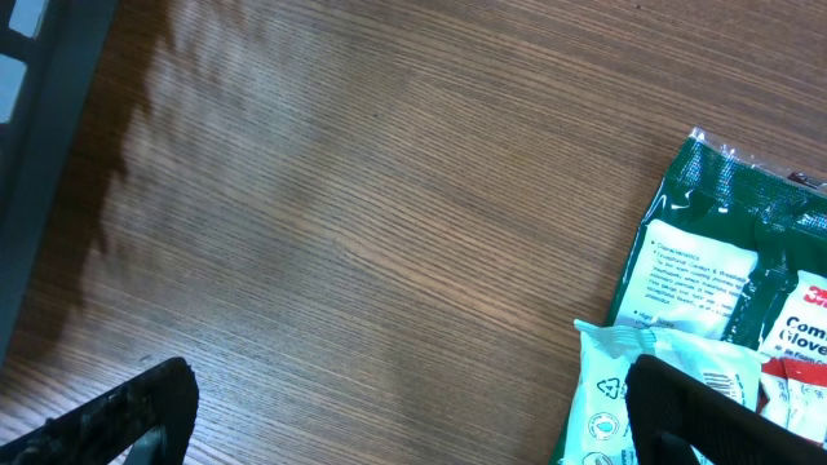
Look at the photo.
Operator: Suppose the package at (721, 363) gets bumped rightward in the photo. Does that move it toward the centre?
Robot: no
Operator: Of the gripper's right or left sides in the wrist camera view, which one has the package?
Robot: right
